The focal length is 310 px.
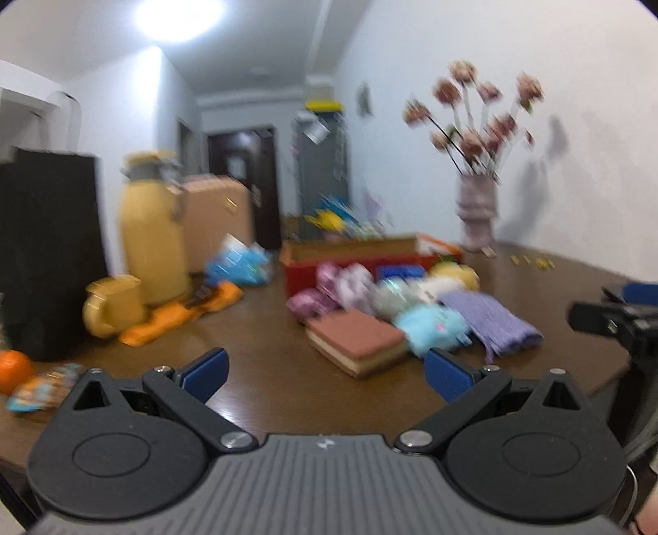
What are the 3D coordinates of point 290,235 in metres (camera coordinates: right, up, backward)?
(-0.560, 0.587, -4.534)

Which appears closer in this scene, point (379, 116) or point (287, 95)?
point (379, 116)

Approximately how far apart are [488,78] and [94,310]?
1.33m

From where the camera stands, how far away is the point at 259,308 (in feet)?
1.65

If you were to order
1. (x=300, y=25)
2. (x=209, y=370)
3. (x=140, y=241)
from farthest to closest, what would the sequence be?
1. (x=300, y=25)
2. (x=140, y=241)
3. (x=209, y=370)

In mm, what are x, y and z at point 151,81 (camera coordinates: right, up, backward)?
(-1726, 1884, -2194)

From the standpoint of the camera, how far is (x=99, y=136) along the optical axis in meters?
2.20

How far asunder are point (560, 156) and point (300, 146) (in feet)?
9.15

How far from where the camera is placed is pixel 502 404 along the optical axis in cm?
8.1

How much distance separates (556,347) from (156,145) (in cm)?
319.1

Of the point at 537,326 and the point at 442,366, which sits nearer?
the point at 442,366

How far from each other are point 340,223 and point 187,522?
2.83 metres

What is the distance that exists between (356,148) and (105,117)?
2.59m

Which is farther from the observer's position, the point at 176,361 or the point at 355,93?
the point at 355,93

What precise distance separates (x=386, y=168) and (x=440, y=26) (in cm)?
116.0

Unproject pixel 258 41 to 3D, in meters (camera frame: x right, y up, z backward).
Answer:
(-0.735, 2.471, -2.509)

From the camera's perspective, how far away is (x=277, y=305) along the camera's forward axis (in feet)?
1.67

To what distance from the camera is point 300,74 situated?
3.58 metres

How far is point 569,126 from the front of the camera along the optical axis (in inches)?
23.02

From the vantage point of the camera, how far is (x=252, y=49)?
2686 mm

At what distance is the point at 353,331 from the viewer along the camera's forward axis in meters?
0.33

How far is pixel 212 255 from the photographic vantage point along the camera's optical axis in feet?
2.39

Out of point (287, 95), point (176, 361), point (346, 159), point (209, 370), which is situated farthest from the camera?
point (287, 95)
